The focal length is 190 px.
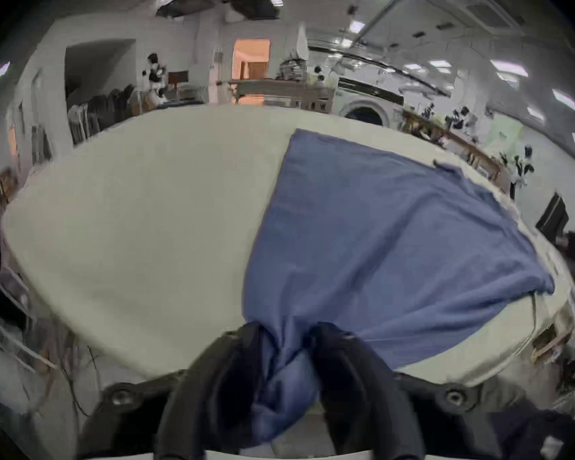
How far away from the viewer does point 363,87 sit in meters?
1.162

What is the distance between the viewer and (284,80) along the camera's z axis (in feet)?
4.182

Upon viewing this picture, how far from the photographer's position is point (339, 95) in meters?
1.249

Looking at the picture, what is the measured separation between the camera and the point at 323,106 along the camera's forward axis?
55.99 inches

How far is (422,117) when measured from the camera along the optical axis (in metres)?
1.208

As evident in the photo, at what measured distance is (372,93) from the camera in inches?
46.46

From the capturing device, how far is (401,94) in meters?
1.138

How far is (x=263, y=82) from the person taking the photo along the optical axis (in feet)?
4.274

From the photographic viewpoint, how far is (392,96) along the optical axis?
116.0 centimetres
